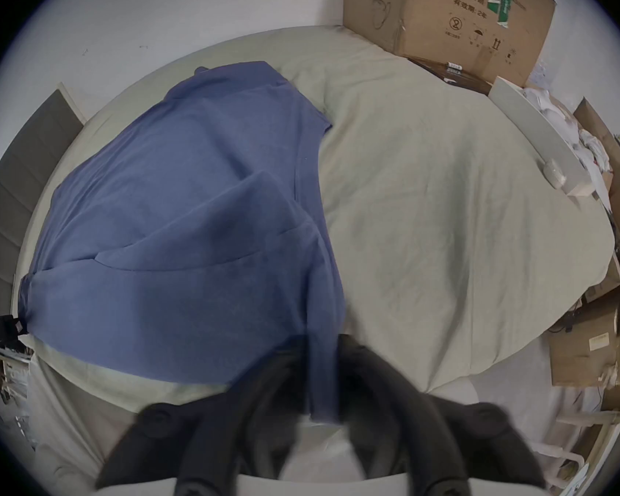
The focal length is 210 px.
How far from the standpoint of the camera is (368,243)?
5.50 inches

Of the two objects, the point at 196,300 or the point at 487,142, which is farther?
the point at 487,142

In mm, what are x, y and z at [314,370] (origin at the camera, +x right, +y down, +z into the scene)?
(2, 57, 85)

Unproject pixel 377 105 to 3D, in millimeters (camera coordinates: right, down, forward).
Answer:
(82, -179, 212)

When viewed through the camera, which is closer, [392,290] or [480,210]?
[392,290]

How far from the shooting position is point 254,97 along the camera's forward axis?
0.222m

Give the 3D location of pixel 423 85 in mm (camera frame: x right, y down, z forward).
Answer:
(187, -279, 248)

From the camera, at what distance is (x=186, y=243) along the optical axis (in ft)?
0.483

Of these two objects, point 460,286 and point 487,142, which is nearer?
point 460,286

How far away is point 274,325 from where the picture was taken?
12.5 centimetres

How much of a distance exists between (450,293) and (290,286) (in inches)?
4.32

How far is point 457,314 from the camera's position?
113mm

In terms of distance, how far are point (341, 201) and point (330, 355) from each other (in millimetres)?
110

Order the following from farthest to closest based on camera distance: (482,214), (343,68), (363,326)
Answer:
(343,68)
(482,214)
(363,326)

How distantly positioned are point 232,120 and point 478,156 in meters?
0.289

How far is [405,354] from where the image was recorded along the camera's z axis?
10.7 cm

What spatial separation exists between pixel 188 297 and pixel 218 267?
32 mm

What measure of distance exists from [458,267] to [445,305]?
0.103 ft

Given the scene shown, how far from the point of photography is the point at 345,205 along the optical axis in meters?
0.153

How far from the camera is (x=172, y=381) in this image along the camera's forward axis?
4.26 inches

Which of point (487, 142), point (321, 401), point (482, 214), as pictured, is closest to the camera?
point (321, 401)

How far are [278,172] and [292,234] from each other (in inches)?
2.49

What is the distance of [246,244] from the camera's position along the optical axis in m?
0.147
